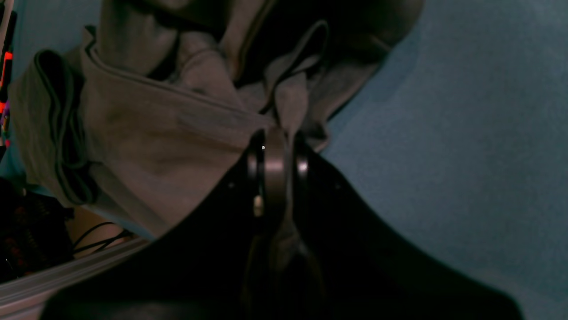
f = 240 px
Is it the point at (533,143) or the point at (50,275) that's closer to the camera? The point at (533,143)
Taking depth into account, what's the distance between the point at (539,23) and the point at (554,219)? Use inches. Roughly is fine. 2 inches
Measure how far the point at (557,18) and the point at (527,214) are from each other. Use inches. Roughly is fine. 2 inches
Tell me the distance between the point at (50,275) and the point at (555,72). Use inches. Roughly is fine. 17 inches
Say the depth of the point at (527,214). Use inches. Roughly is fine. 3 inches
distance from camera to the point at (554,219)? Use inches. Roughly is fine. 3 inches
